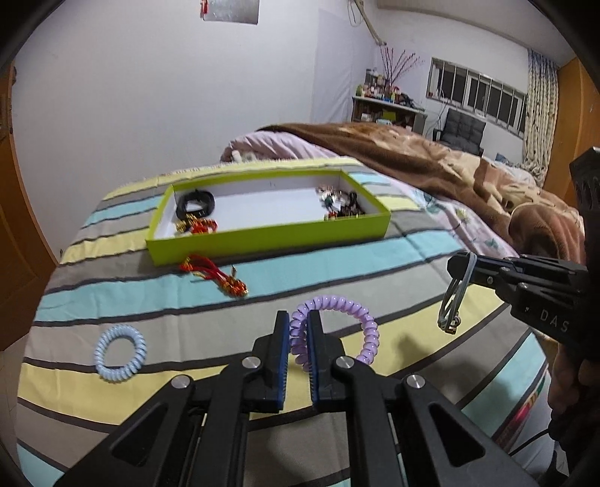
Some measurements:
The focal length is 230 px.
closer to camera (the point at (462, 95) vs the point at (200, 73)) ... The point at (200, 73)
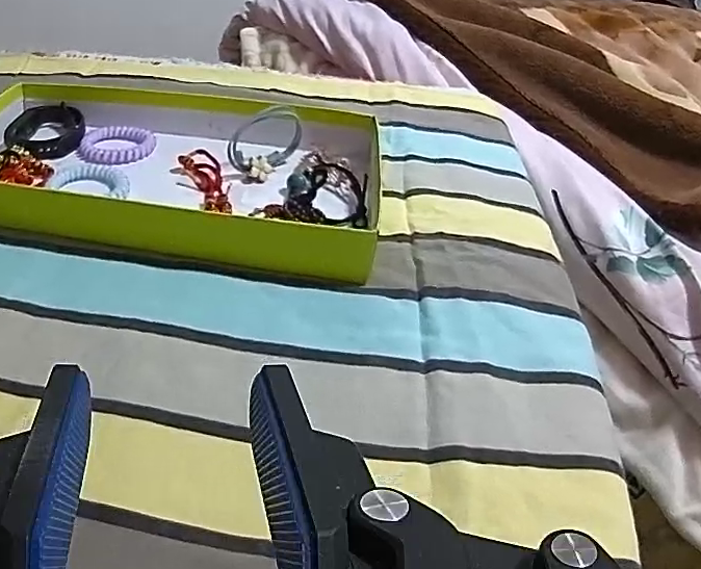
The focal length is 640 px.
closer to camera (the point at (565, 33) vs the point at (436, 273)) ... The point at (436, 273)
